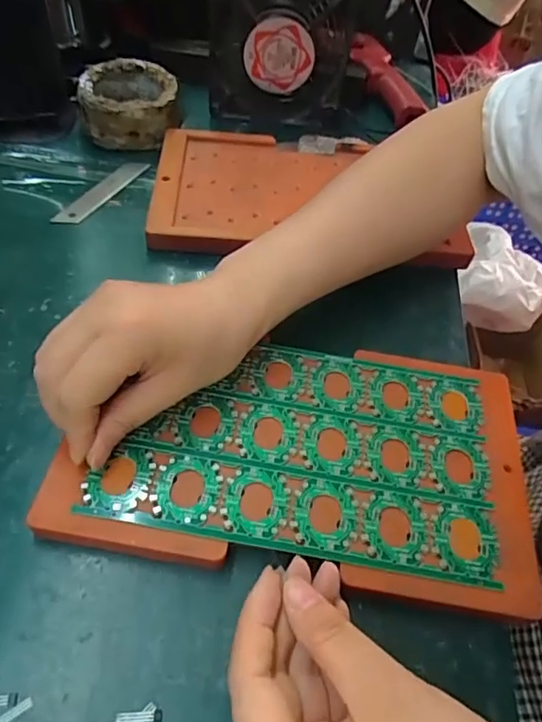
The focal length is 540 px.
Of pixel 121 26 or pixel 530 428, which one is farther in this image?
pixel 530 428

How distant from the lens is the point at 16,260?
36.6 cm

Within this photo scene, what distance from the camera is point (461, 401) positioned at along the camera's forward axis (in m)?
0.310

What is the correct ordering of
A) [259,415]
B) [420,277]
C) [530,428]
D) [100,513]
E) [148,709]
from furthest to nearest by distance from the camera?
1. [530,428]
2. [420,277]
3. [259,415]
4. [100,513]
5. [148,709]

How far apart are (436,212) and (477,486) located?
0.172m

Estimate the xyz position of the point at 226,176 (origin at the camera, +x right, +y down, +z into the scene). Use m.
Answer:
(-0.036, -0.148, 0.430)

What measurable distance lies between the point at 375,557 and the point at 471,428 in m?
0.096

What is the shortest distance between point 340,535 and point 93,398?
131 mm

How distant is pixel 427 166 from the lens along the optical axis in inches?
12.90

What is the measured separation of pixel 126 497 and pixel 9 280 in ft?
0.601

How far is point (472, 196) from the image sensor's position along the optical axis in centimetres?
35.1

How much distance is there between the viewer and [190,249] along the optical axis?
38.4 centimetres

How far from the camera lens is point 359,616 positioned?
0.818ft

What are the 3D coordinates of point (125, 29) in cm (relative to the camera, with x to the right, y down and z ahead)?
(-14.1, -32.0, 51.8)

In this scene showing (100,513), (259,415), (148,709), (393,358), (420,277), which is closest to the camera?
(148,709)

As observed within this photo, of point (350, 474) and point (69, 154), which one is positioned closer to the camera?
point (350, 474)

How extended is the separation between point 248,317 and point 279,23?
29.6 cm

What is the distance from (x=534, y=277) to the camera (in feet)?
2.794

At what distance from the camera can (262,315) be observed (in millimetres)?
291

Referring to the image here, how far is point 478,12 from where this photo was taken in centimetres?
121.4

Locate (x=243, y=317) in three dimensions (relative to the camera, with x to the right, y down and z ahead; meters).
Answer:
(-0.014, -0.022, 0.280)

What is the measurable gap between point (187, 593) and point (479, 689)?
0.438 feet
